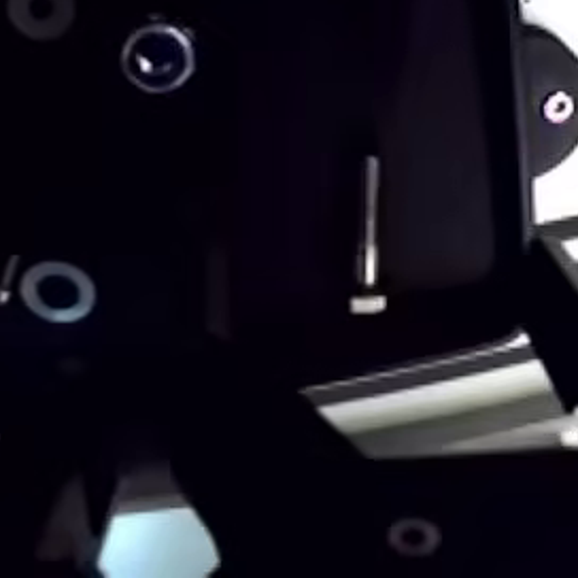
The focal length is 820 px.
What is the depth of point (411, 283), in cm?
23.9
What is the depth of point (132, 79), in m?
0.20
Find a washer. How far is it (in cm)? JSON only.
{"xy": [58, 290], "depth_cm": 24.2}
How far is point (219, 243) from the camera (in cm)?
23.4
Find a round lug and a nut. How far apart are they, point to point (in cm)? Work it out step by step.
Round lug: pixel (551, 105), depth ≈ 21.1 cm
Nut: pixel (162, 56), depth ≈ 20.1 cm
Gap in the image plane ≈ 10.5 cm
Depth gap = 21.1 - 20.1 = 1.0 cm
Straight-line distance = √(gap in the image plane² + depth gap²) = √(10.5² + 1.0²) = 10.5 cm
